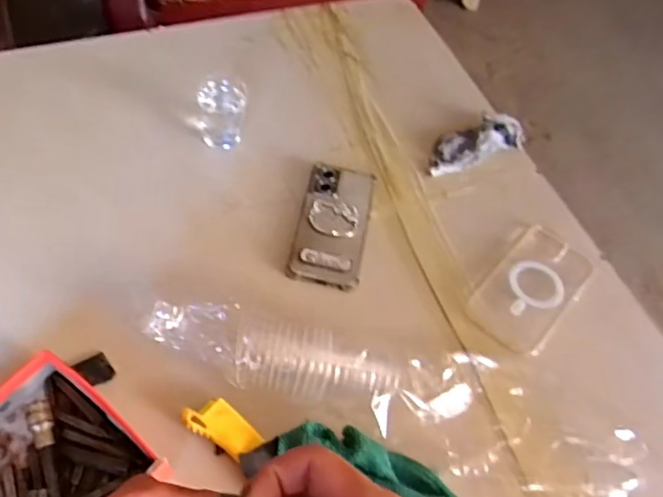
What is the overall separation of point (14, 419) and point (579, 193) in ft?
4.10

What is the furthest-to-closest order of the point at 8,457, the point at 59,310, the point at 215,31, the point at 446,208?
the point at 215,31 → the point at 446,208 → the point at 59,310 → the point at 8,457

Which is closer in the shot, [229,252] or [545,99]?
[229,252]

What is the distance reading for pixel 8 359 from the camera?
0.50m

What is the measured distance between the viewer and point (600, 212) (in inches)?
51.86

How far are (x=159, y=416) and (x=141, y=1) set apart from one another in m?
0.87

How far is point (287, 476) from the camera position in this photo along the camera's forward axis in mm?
267

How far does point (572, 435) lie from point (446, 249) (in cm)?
22.1

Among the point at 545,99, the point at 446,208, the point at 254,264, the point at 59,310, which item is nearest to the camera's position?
the point at 59,310

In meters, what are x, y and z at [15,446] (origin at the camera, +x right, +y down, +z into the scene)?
(-0.273, 0.172, 0.457)

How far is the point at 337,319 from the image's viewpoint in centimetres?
59.3

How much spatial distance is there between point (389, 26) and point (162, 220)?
46.3 centimetres

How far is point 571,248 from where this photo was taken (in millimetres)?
695

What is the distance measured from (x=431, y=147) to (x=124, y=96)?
0.39 meters

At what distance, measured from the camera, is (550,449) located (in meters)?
0.52

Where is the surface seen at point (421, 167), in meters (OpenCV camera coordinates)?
(0.105, -0.096, 0.722)

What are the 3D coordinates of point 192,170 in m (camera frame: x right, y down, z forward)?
(-0.166, -0.091, 0.667)

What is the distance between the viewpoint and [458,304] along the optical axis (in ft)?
2.02

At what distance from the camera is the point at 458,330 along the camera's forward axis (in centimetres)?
60.1

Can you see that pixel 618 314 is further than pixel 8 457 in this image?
Yes

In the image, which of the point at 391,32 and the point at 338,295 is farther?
the point at 391,32

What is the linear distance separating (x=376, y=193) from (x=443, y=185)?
3.52 inches

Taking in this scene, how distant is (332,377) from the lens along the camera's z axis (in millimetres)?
498
